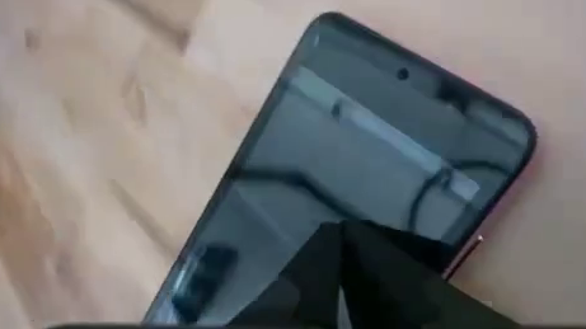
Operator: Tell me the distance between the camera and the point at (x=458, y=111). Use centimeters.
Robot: 9.8
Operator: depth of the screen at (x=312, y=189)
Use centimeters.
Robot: 11.7
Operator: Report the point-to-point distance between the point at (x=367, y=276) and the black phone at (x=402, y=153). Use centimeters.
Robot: 3.7
